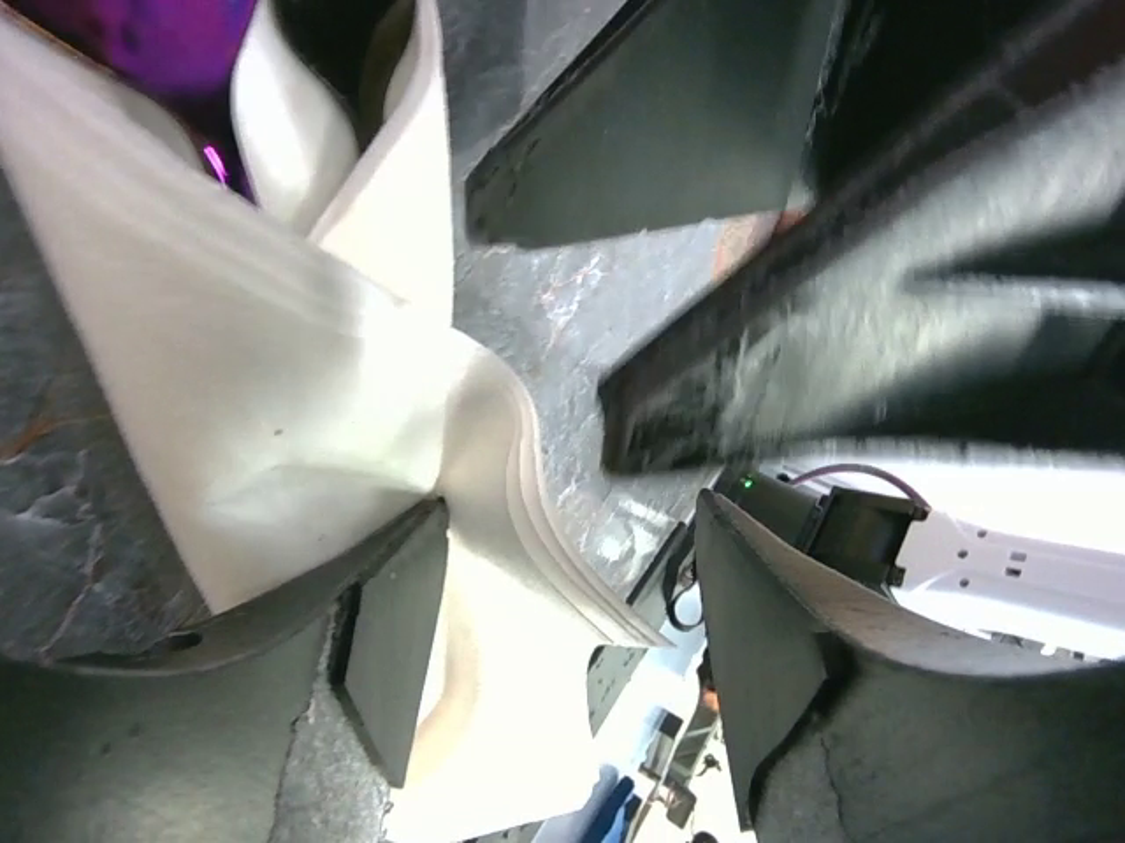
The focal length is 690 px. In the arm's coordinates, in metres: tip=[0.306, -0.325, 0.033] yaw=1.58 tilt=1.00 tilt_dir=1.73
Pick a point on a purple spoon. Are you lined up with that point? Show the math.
Purple spoon: at (173, 48)
Where the gripper would land if lowered vertically: (464, 460)
Offset right in the image: about -0.036 m
Offset up in the image: about 0.096 m
Image right, in the arm's axes = (cos(yaw), sin(yaw)) = (cos(1.58), sin(1.58)) = (-0.009, 1.000)
Image up, in the arm's axes = (-sin(yaw), cos(yaw)) = (-1.000, -0.009)
Move = offset right * image right + offset up * image up = -0.036 * (-0.009, 1.000) + 0.096 * (-1.000, -0.009) = (-0.096, -0.037) m
Goal = tip + move = (0.306, -0.325) + (-0.096, -0.037) = (0.210, -0.362) m
Distance to move = sqrt((-0.096)^2 + (-0.037)^2) = 0.103 m
Lined up (within 0.02 m)? 0.103 >= 0.02, so no
